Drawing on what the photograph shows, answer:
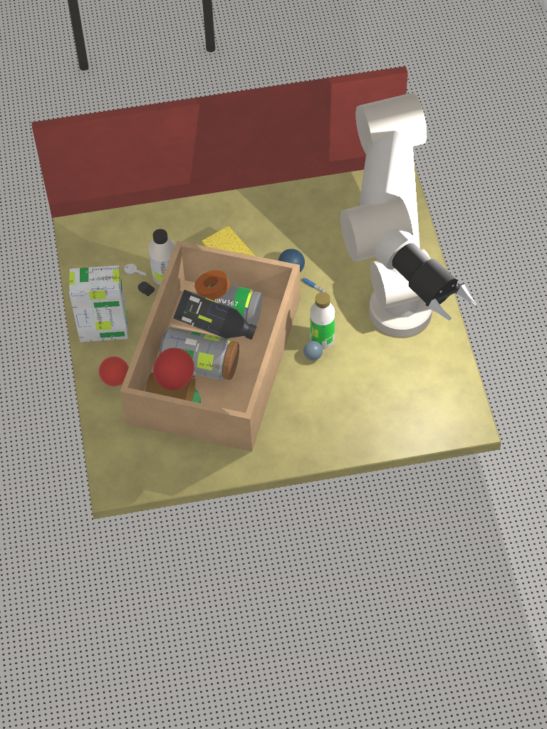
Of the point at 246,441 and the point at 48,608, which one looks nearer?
the point at 246,441

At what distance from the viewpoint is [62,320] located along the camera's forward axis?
4077 mm

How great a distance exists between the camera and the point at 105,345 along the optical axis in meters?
3.189

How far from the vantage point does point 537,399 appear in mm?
3909

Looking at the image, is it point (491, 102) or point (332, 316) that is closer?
point (332, 316)

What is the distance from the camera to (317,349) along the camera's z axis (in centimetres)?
312.9

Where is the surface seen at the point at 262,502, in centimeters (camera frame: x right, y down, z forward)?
(-2.7, 33.6, 376.0)

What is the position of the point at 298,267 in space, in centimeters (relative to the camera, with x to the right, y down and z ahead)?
(5.0, -19.7, 314.0)

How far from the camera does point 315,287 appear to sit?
3.253 metres

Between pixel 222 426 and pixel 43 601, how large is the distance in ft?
2.916

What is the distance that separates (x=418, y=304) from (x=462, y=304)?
934 millimetres

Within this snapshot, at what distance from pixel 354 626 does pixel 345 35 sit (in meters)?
1.915

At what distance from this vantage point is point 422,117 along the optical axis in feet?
9.411

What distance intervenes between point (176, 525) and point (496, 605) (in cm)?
78.3

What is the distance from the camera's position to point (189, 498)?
299.9 centimetres

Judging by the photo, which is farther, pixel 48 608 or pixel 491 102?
pixel 491 102

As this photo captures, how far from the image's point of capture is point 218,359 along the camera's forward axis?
3.068 meters
